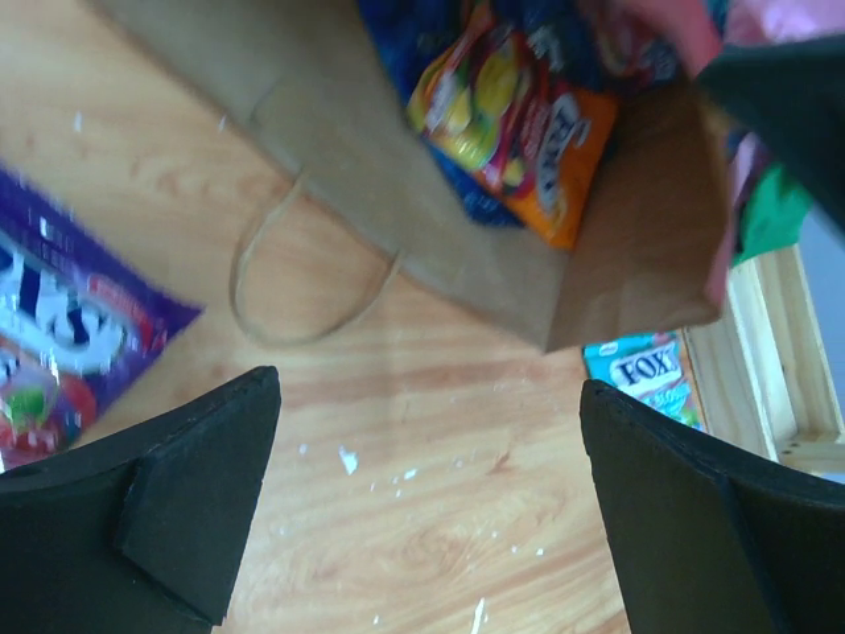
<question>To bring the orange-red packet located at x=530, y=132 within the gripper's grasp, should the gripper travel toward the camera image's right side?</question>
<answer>Yes.</answer>
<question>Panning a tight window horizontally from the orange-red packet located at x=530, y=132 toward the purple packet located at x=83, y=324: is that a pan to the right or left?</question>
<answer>Left.</answer>
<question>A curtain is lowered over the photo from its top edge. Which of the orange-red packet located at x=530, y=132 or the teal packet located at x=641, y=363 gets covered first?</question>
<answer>The orange-red packet.</answer>
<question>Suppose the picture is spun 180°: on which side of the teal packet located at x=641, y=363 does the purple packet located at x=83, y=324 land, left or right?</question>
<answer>Right.</answer>
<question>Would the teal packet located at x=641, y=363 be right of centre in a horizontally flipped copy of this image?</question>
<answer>No.</answer>
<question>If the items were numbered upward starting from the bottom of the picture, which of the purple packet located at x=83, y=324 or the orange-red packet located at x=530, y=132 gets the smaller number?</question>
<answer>The purple packet.</answer>
